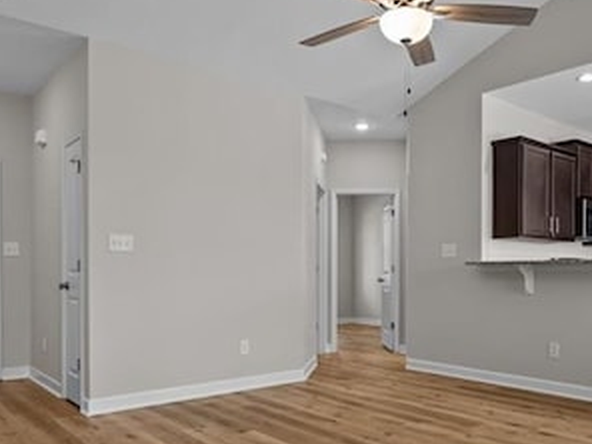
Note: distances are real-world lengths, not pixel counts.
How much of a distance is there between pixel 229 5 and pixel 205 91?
0.83 m

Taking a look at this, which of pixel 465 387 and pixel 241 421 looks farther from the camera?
pixel 465 387

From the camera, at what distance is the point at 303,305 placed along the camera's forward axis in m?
5.28

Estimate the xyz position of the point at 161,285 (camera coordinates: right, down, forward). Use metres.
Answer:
(-1.02, 0.52, 4.50)

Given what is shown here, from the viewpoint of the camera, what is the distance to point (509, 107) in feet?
18.0

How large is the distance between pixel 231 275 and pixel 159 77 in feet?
5.44

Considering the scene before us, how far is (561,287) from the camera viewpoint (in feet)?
14.8

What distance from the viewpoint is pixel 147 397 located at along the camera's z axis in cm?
428

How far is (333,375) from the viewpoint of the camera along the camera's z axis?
548 cm

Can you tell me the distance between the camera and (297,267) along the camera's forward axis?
5.30 metres

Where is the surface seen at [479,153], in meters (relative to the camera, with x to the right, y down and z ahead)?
(1.79, -0.65, 5.29)

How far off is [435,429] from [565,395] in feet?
5.37

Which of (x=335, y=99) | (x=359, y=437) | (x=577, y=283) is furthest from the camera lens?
(x=335, y=99)

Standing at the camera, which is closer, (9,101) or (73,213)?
(73,213)

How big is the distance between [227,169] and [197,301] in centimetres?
115

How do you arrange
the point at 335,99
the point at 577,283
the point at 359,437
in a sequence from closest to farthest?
the point at 359,437
the point at 577,283
the point at 335,99

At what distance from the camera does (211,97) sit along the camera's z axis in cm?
490

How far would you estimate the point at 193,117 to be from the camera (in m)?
4.78

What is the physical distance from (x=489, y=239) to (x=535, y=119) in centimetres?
153

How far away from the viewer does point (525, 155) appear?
5082mm

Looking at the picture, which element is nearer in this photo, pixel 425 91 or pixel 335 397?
pixel 335 397

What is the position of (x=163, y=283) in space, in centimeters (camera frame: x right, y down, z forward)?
(-101, 51, 451)

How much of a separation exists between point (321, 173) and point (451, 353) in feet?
8.99
